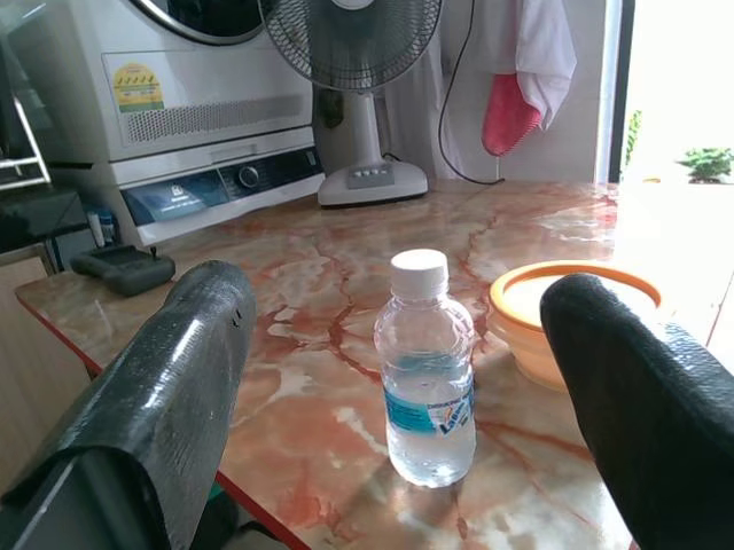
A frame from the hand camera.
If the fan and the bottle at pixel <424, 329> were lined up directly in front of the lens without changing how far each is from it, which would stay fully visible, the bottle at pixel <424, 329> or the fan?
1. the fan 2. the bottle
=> 2. the bottle
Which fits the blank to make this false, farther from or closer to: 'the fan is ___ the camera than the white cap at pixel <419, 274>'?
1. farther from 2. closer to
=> 2. closer to
